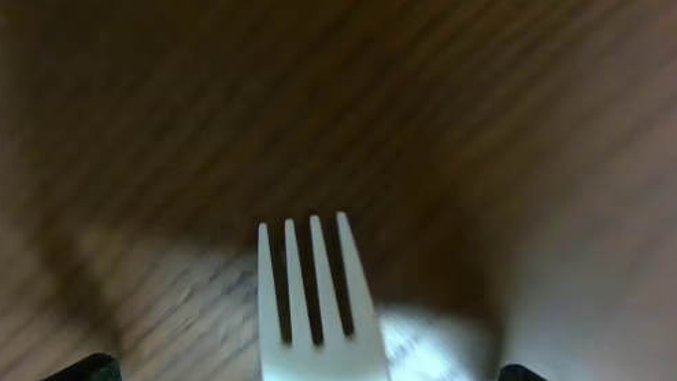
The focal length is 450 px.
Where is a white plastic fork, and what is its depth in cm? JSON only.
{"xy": [325, 380], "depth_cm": 8.8}
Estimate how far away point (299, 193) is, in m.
0.086
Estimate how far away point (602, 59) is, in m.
0.075
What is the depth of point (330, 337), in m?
0.087
